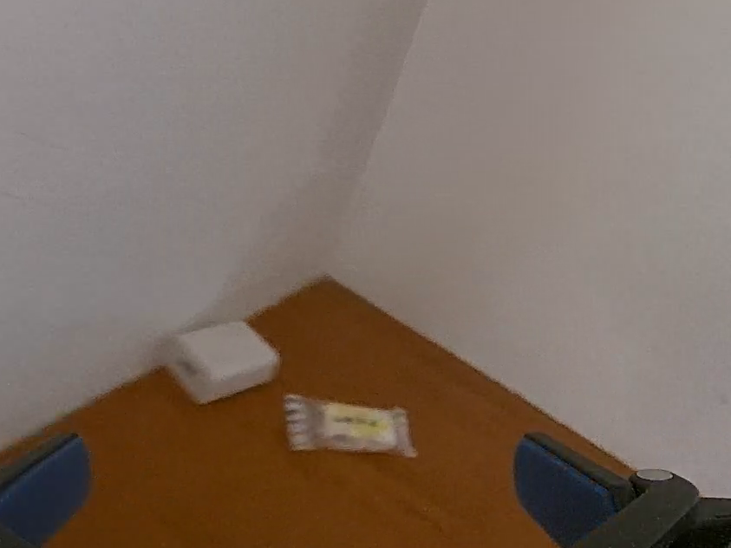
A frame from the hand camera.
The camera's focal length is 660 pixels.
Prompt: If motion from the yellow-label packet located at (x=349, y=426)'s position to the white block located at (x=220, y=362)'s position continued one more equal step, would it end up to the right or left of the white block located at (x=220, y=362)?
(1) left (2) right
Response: (1) left

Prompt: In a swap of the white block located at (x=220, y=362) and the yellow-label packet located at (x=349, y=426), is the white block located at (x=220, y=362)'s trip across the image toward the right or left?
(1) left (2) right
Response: (2) right

